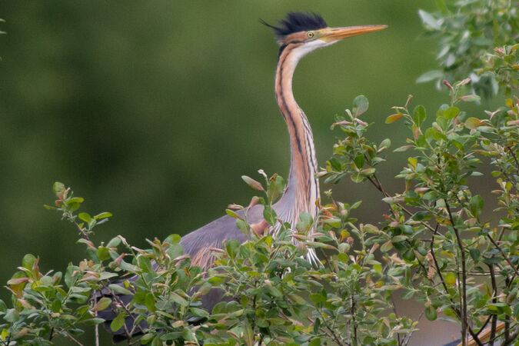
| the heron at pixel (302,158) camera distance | 2047 millimeters |
